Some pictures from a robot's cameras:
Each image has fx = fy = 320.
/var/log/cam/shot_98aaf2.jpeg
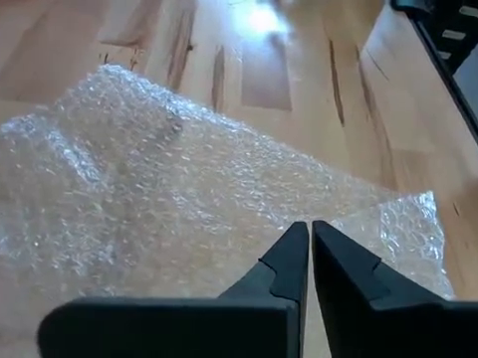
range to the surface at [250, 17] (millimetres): 366
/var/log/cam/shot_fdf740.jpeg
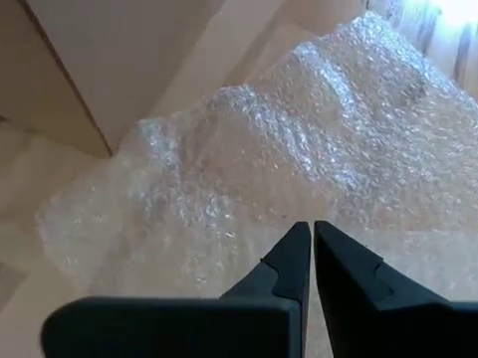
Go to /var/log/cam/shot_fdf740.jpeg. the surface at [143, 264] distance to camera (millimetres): 177
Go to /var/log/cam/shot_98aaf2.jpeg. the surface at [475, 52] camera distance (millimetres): 1877
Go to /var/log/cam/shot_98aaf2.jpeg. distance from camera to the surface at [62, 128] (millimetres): 236
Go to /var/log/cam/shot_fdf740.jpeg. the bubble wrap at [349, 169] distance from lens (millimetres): 211
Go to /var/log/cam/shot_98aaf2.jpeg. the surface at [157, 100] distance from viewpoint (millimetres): 266
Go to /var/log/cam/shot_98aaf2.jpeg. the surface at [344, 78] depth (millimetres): 323
